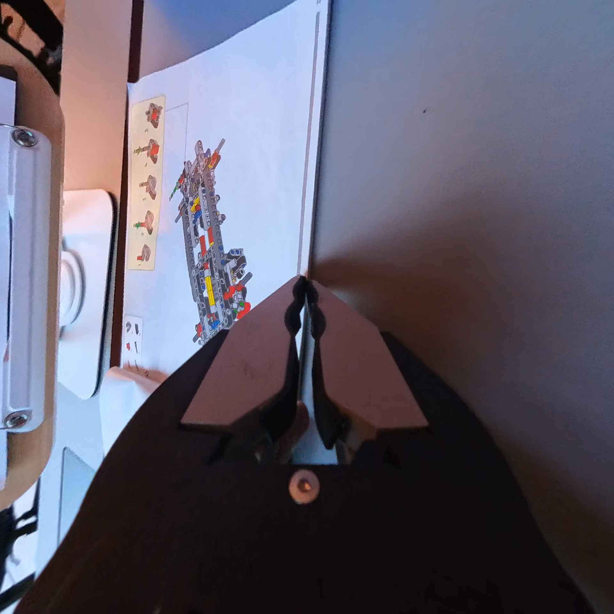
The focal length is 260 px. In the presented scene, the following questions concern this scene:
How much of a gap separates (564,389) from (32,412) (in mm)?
305

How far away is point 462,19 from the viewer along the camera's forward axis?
0.117 m

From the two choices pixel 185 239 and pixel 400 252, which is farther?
pixel 185 239

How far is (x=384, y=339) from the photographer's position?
9.2 centimetres

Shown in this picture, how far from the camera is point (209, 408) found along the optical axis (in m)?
0.068

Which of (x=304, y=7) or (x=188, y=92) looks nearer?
(x=304, y=7)

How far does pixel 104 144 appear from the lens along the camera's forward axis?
27.0 centimetres

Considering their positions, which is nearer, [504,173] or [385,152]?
[504,173]

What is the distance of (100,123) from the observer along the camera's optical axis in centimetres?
27.4

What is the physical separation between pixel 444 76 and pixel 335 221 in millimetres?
81

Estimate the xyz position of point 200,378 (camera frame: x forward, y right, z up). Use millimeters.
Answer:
(77, -32, -21)

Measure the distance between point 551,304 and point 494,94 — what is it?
93mm

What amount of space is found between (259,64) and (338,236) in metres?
0.131

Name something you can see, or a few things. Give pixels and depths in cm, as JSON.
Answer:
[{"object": "open instruction booklet", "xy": [252, 139], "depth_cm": 17.1}]

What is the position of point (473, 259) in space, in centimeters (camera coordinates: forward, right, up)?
(11.5, 7.5, 2.1)

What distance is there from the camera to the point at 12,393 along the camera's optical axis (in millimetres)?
171

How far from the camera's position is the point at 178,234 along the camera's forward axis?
0.206m

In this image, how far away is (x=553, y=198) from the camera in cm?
10.3
